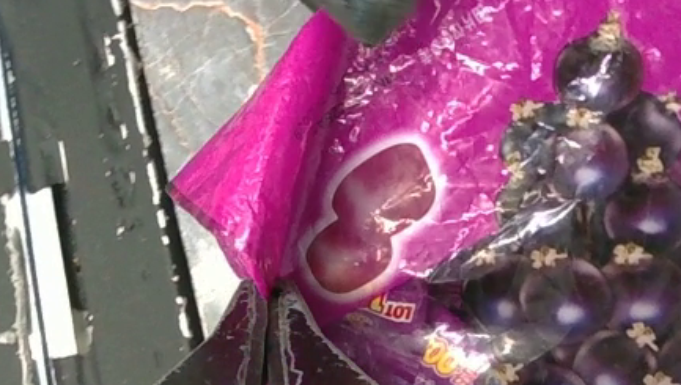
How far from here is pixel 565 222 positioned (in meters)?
0.131

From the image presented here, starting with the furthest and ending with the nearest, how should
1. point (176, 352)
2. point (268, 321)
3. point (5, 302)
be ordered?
point (5, 302) → point (176, 352) → point (268, 321)

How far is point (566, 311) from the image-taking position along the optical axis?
0.129 meters

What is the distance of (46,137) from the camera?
27.2 centimetres

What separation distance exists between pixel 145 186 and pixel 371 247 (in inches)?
5.73

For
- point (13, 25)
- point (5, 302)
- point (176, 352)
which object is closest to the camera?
point (176, 352)

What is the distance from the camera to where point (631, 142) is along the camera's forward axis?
0.132 meters

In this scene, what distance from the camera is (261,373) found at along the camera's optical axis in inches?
3.67

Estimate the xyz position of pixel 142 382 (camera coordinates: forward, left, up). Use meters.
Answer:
(0.233, 0.070, -0.067)

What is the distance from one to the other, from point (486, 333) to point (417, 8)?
64 mm

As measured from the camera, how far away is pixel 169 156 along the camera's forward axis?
254mm

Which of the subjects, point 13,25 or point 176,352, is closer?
point 176,352

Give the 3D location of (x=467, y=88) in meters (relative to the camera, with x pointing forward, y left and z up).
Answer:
(0.135, -0.024, 0.020)

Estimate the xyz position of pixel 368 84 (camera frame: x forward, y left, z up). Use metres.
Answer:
(0.134, -0.005, 0.021)

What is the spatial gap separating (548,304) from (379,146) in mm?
43

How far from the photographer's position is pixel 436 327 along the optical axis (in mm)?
132

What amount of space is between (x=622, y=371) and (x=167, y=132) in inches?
7.21

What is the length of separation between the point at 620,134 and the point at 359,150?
1.91 inches

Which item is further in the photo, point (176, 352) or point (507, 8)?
point (176, 352)

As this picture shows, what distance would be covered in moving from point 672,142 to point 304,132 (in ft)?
0.225

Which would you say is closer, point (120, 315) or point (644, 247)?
point (644, 247)

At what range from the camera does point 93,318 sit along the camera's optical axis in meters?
0.245

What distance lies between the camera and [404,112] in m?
0.135
